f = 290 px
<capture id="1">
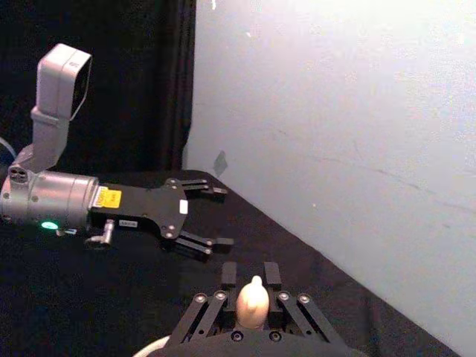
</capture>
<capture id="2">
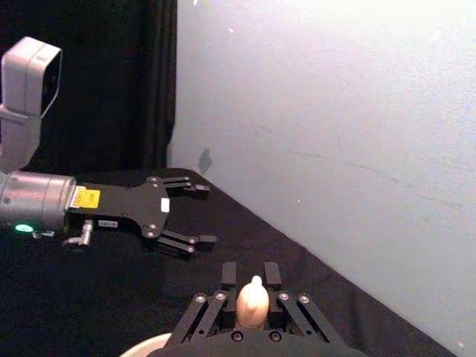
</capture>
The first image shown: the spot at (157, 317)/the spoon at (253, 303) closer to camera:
The spoon at (253, 303).
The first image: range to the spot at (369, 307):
408 mm.
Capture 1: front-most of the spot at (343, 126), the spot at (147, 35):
The spot at (343, 126).
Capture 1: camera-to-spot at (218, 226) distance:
571 mm.
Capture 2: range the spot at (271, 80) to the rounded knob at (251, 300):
505 mm.
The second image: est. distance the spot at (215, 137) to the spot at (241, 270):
393 mm.
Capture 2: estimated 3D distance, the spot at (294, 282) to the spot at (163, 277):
192 mm.
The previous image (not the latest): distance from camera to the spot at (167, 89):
879 mm.
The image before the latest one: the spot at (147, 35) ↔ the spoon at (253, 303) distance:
893 mm.
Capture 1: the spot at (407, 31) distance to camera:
384 mm.
